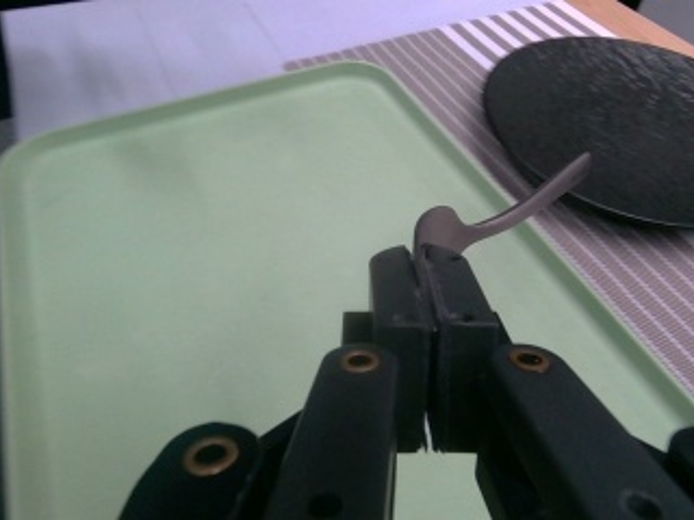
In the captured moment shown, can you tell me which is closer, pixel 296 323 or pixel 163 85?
pixel 296 323

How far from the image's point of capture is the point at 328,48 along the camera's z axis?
399 millimetres

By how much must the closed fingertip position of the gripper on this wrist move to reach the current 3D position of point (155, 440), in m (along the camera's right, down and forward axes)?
(-0.096, 0.071, 0.093)

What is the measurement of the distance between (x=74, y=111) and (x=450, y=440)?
1.200 ft

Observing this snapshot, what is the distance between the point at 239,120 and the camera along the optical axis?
33.7cm

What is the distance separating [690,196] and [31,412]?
1.206 feet

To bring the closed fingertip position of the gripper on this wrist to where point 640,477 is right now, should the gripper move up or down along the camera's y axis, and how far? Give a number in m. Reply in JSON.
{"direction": "down", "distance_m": 0.017}

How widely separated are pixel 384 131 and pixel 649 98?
0.677 feet

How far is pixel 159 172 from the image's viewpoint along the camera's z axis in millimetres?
305

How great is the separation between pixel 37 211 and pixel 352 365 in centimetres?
28.4

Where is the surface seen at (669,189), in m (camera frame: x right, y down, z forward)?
(0.200, -0.044, 0.281)

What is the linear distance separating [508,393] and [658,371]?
0.189 m

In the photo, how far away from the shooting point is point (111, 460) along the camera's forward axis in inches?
7.89

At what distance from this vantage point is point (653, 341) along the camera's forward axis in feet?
0.754

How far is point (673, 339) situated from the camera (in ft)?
0.758

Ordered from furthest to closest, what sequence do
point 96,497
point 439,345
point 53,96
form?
point 53,96, point 96,497, point 439,345

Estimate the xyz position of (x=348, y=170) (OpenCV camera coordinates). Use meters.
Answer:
(0.001, -0.058, 0.305)

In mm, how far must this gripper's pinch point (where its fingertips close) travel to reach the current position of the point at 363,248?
155

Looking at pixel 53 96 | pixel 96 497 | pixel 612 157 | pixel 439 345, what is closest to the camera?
pixel 439 345

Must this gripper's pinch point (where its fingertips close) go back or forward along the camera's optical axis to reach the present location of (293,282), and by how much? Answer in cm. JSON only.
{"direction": "forward", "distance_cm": 14.1}

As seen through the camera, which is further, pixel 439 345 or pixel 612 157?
pixel 612 157

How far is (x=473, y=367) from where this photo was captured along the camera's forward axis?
7.7cm

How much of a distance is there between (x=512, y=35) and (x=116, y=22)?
349mm

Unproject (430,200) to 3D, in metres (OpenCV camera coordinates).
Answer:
(0.051, -0.037, 0.287)

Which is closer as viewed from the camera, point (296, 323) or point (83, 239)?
point (296, 323)

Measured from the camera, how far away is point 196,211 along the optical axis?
0.285 meters

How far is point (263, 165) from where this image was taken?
0.308 meters
